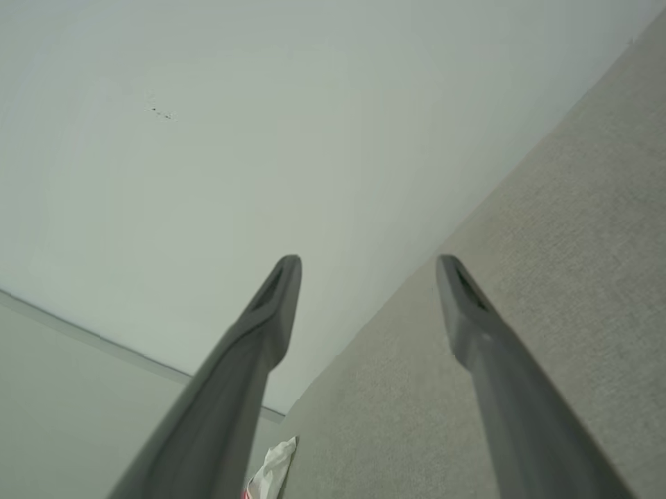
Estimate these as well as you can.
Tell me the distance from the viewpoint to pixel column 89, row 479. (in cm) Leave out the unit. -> 86.9
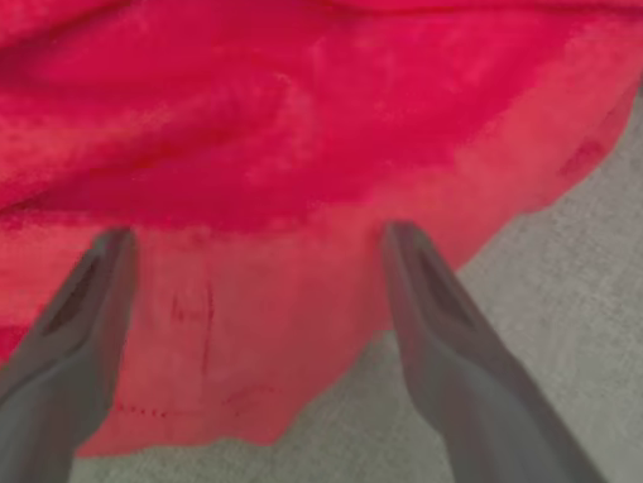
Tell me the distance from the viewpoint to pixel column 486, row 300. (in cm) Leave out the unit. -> 15.0
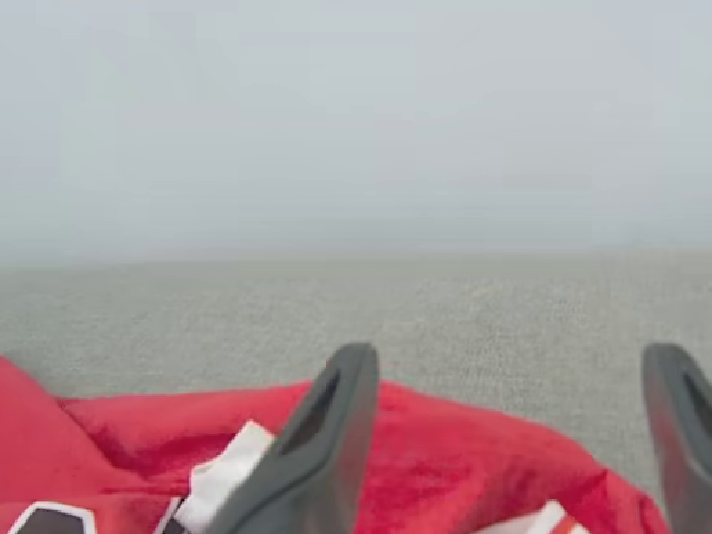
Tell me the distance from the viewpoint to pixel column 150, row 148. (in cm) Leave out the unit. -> 62.4
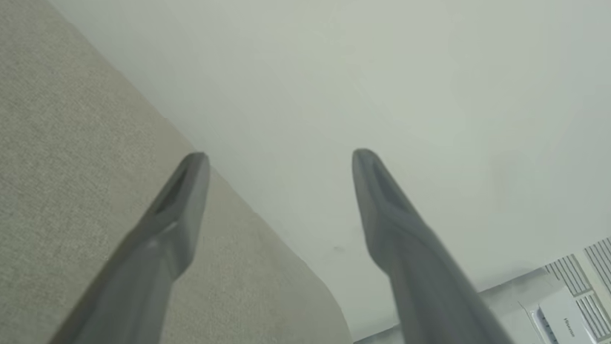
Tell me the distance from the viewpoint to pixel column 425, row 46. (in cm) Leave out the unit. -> 65.6
